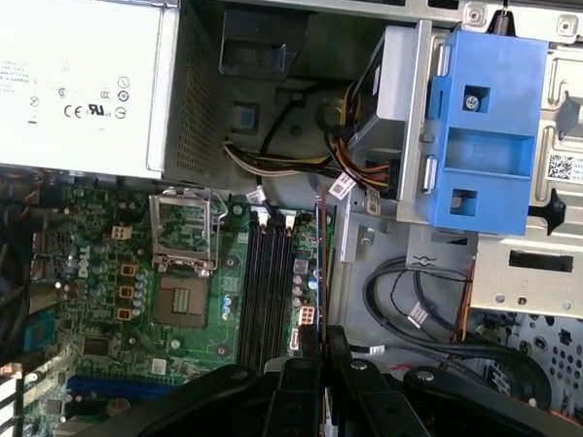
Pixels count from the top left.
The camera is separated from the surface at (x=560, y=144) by 17 cm.
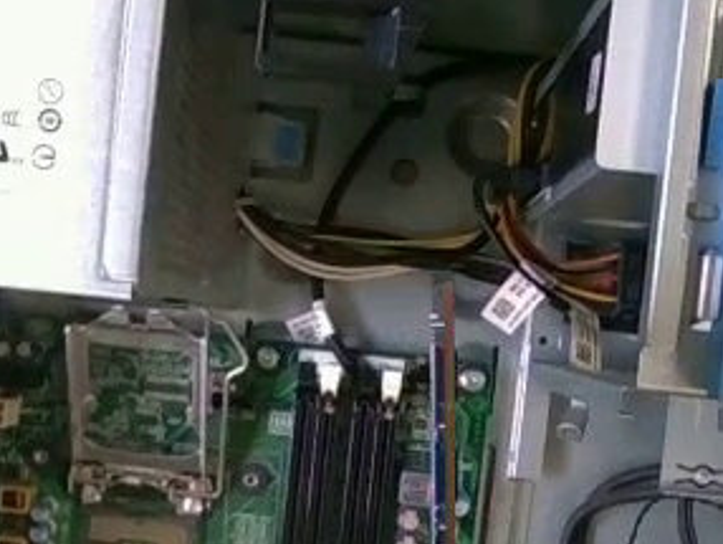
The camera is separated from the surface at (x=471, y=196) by 36 cm.
